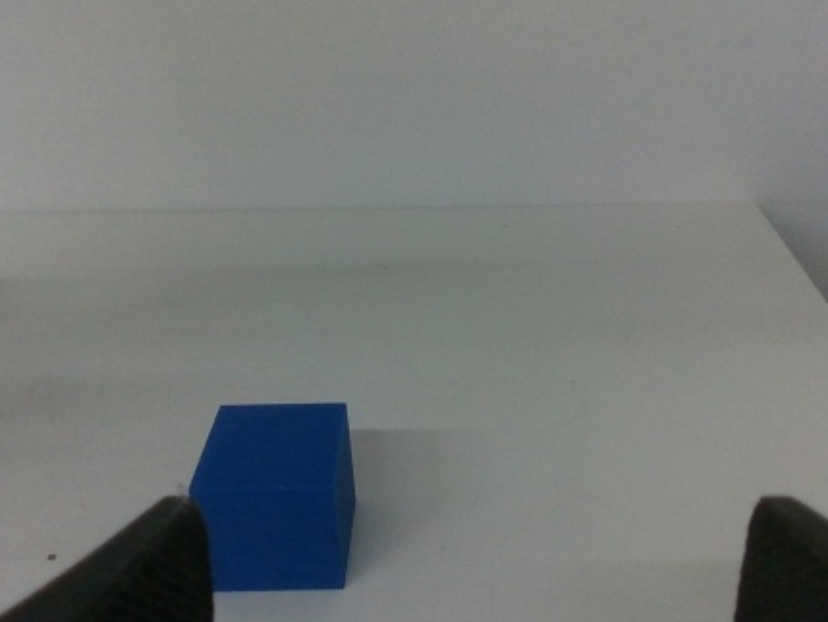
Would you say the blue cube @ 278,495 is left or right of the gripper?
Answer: left
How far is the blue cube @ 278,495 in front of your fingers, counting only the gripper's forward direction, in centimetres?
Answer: 15.2
